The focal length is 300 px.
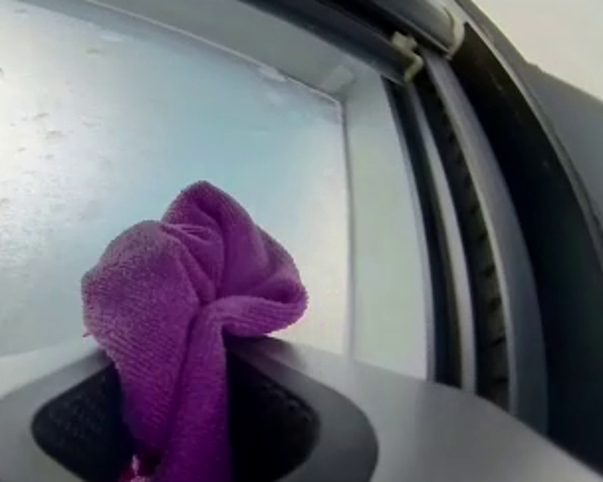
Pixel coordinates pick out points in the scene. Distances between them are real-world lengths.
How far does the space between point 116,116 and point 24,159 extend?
0.200 feet

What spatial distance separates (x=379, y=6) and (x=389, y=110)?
0.072 metres

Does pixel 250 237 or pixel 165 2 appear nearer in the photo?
pixel 250 237

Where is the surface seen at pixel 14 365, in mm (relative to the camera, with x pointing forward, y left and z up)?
(54, 71, -38)

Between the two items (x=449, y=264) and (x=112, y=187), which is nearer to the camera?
(x=112, y=187)

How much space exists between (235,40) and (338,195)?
0.480 feet

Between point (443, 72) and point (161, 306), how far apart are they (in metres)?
0.229

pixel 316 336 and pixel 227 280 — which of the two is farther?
pixel 316 336

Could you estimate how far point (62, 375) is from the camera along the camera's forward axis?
59 millimetres

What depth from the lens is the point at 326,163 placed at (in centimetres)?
22.8

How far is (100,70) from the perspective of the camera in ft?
0.471

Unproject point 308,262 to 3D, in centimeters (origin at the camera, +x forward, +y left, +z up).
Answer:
(18.9, -0.4, -1.3)

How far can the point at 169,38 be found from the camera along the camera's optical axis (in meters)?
0.186

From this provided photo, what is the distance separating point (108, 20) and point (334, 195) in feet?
0.732

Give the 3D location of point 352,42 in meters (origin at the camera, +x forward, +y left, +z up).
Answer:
(0.185, -0.043, 0.131)

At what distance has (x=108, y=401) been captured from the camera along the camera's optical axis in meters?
0.071

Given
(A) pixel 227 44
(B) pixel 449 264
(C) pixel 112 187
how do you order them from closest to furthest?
(C) pixel 112 187, (B) pixel 449 264, (A) pixel 227 44

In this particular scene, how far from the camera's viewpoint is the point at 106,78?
144 mm

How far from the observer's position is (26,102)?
0.109m

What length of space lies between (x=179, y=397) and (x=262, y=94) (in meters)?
0.213

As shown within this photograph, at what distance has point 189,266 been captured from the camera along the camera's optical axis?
93mm

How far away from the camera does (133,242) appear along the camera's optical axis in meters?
0.090

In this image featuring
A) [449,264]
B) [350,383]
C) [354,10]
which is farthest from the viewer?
[354,10]
